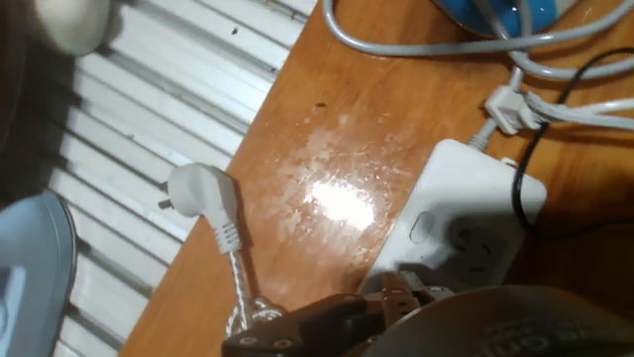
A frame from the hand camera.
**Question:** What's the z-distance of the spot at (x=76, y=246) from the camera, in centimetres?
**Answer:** 33.5 centimetres.

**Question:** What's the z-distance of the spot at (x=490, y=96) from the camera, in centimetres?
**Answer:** 30.1 centimetres.

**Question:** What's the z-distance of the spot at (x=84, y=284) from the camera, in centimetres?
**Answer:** 33.4 centimetres.

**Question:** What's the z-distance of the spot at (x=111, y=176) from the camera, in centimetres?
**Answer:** 33.8 centimetres.

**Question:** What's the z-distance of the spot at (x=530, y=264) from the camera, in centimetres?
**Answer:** 29.0 centimetres.

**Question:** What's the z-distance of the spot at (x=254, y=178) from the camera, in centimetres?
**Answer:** 32.0 centimetres.

